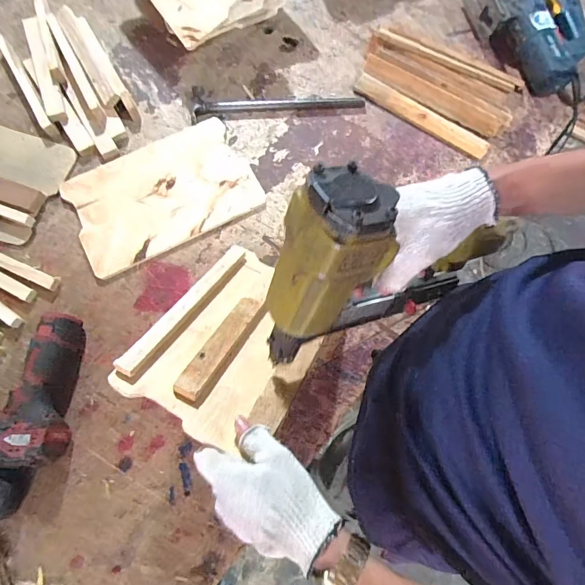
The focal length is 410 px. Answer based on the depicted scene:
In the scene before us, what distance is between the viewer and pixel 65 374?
55.7 cm

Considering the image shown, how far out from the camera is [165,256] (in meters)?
0.637

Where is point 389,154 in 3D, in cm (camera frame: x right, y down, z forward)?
(16.1, -23.0, 69.1)

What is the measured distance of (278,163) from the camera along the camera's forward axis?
689 millimetres

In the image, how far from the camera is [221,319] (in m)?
0.526

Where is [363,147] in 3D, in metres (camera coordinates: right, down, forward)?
(0.119, -0.245, 0.698)

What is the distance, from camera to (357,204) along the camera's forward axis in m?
0.285

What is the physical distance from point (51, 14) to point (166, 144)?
32.9cm

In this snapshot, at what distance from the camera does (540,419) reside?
0.832 ft

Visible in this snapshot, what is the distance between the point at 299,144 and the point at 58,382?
51.1cm

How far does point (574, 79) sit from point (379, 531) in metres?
0.744

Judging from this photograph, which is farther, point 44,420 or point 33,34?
point 33,34

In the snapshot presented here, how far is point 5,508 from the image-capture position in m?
0.504

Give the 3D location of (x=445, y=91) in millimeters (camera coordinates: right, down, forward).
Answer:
(254, -333, 688)

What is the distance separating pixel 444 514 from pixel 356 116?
24.17 inches

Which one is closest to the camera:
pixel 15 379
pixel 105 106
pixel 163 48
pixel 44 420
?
pixel 44 420

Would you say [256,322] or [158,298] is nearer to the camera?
[256,322]

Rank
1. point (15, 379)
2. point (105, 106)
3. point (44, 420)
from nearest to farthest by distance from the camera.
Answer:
point (44, 420)
point (15, 379)
point (105, 106)

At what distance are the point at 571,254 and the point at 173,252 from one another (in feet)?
1.672

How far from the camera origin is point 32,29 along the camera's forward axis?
733 mm

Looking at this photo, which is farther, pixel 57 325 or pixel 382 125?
pixel 382 125

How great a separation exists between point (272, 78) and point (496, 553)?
74.2 centimetres

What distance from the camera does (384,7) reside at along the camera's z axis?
783 millimetres
